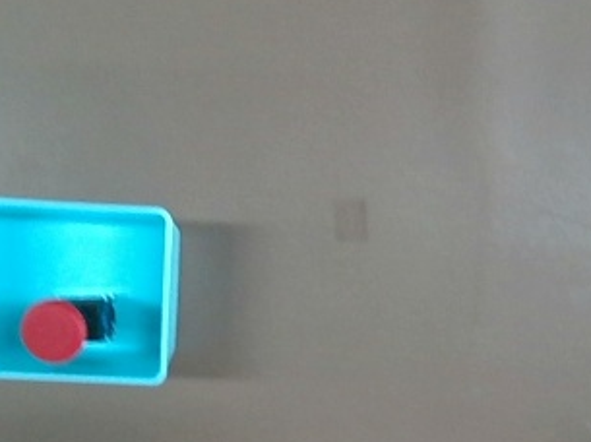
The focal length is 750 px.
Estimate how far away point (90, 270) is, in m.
0.53
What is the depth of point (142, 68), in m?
0.52
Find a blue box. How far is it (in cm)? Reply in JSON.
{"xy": [0, 254], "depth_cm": 52.2}
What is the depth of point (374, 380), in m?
0.55
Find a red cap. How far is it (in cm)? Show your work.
Location: (55, 330)
Endpoints: (20, 332), (86, 332)
Size in pixels = 86 − 20 = 66 px
Physical size ≈ 4.0 cm
Distance = focal length × physical size ÷ size in pixels = 750 × 4.0 ÷ 66 = 45.5 cm
